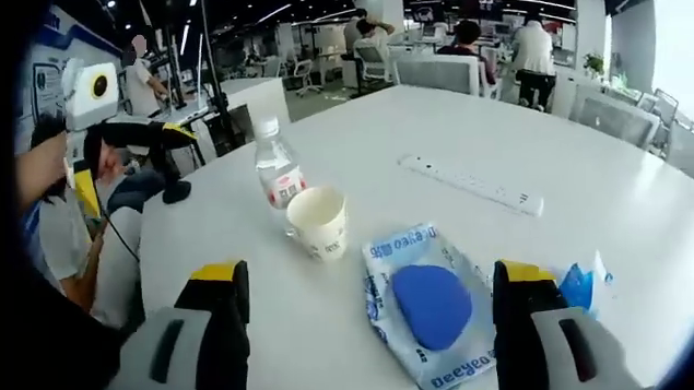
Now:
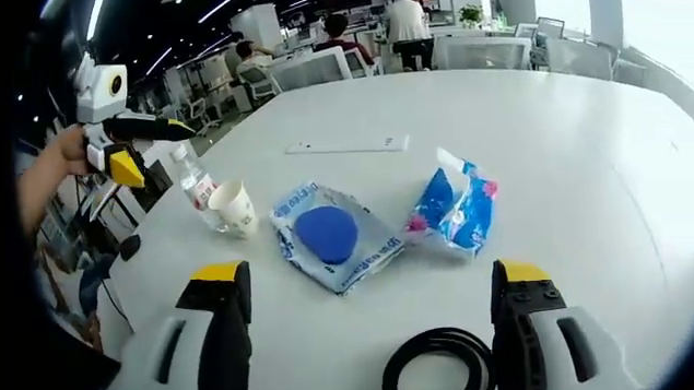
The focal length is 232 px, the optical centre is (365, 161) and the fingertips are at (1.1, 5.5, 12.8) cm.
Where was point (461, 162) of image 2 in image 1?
[604, 270]
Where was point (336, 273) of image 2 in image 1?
[427, 363]
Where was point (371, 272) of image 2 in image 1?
[474, 380]
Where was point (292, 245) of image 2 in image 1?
[382, 303]
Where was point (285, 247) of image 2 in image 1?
[373, 303]
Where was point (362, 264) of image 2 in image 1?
[466, 367]
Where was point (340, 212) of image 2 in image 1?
[455, 281]
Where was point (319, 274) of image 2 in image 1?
[407, 357]
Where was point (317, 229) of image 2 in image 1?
[421, 295]
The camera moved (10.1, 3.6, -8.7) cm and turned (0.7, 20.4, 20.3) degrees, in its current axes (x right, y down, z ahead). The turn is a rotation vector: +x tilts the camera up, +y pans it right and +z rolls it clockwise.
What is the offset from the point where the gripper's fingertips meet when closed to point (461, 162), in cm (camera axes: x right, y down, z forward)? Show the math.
Same point in image 1: (604, 270)
Lens distortion: too large to triangulate
Depth by eye: about 29.9 cm
Right of the camera: about 13.2 cm
Down from the camera: about 0.1 cm
Offset = (right, down, depth) - fingertips = (13.2, 0.1, 29.9) - (1.1, 5.5, 12.8) = (12.1, -5.4, 17.1) cm
Between the fingers? no
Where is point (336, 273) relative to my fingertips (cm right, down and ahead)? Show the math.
Same point in image 1: (427, 363)
Lens distortion: too large to triangulate
Depth by eye: about 26.3 cm
Right of the camera: about -3.6 cm
Down from the camera: about 14.0 cm
Offset = (right, down, depth) - fingertips = (-3.6, 14.0, 26.3) - (1.1, 5.5, 12.8) = (-4.7, 8.5, 13.5) cm
Between the fingers? no
